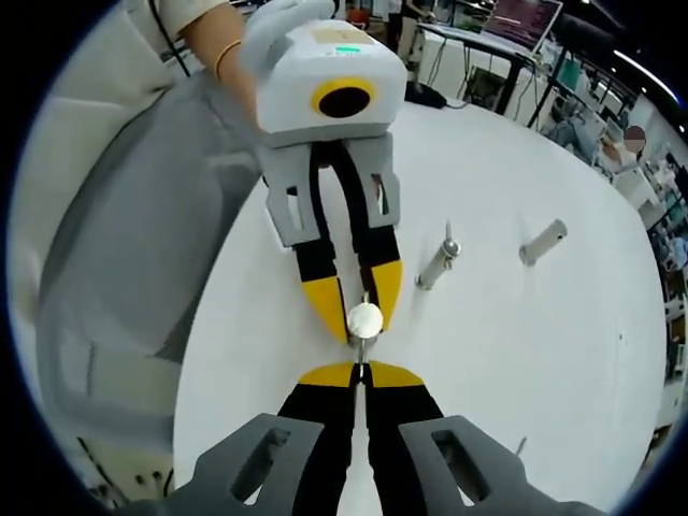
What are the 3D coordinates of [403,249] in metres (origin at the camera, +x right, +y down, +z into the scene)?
(0.045, -0.012, 0.208)

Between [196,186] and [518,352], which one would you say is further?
[196,186]

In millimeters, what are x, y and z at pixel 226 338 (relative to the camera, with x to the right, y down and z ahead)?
(-113, 66, 169)

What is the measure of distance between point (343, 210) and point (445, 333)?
0.152m

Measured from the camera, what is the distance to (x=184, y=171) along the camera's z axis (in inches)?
7.32

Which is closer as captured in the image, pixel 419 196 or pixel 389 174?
pixel 389 174

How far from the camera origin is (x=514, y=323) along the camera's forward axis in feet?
0.579

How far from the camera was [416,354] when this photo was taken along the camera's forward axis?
0.168 m

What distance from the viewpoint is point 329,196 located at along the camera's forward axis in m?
0.235

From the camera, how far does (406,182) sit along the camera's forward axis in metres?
0.247

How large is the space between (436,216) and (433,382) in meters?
0.161

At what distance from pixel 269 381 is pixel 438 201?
9.52 inches

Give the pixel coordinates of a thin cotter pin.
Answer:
[361,347]

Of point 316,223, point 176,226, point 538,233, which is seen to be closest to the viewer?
point 316,223

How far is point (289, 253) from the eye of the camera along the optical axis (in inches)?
8.07

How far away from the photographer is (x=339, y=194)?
0.236 m

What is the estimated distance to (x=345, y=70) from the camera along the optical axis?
61 mm

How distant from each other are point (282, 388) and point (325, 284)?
0.330ft
